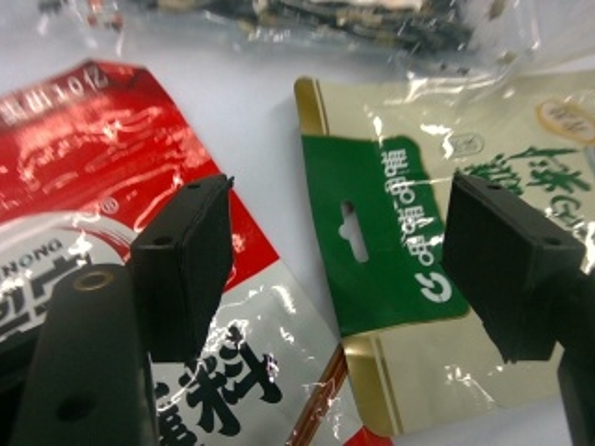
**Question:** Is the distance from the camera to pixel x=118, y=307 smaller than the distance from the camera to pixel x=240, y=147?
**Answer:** Yes.

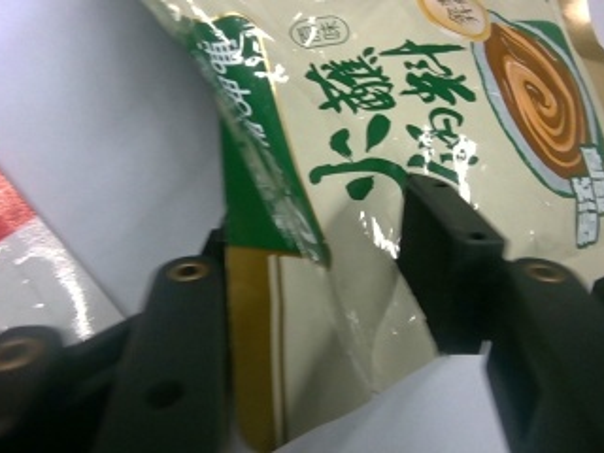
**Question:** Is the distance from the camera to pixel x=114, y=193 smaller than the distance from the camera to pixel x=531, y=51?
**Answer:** Yes.

